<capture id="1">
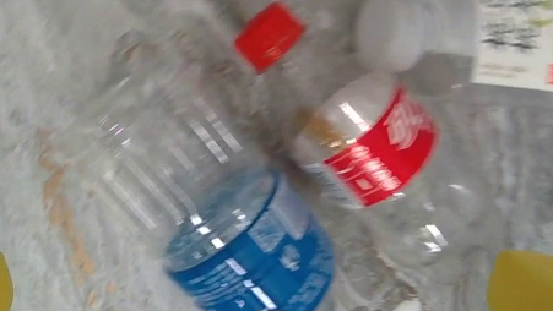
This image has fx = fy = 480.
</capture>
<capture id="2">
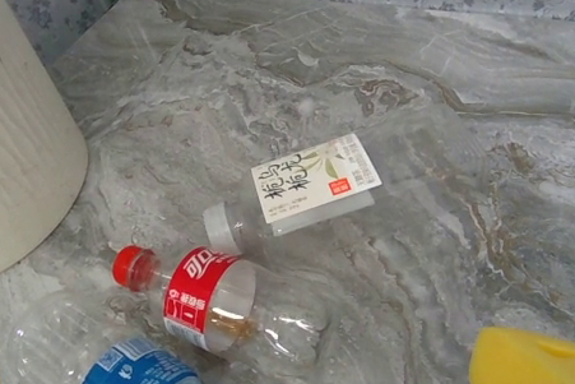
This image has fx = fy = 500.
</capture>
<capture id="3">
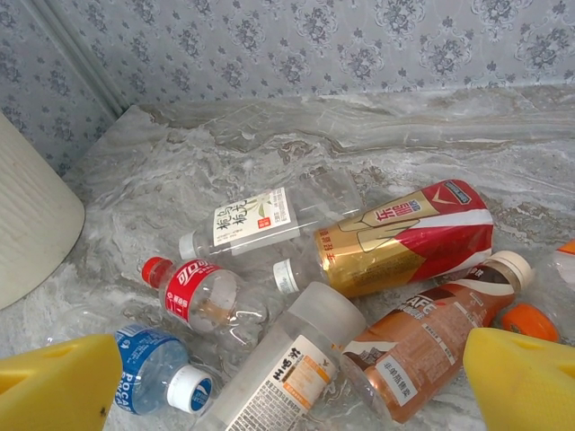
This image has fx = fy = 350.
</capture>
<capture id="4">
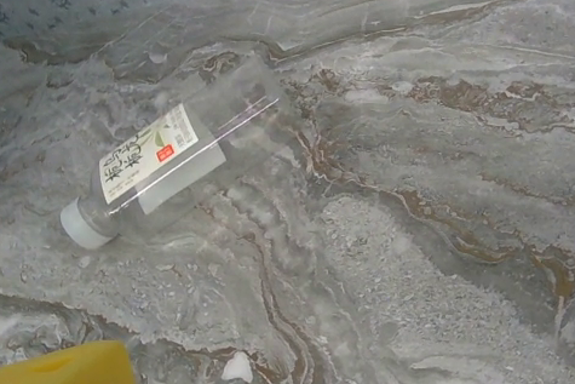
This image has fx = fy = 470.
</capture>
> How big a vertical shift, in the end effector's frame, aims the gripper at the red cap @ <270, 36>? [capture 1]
Up by 0.7 cm.
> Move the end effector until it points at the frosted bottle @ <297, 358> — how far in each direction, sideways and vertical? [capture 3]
Right by 0.5 cm / down by 12.4 cm.
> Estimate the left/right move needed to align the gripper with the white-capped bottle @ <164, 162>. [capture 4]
Left by 13.5 cm.
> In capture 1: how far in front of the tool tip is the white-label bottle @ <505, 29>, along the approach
16.2 cm.
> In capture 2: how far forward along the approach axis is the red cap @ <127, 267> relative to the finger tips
21.4 cm.
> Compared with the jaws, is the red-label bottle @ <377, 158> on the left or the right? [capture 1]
Right.
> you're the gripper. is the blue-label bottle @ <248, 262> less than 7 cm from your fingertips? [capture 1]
No.
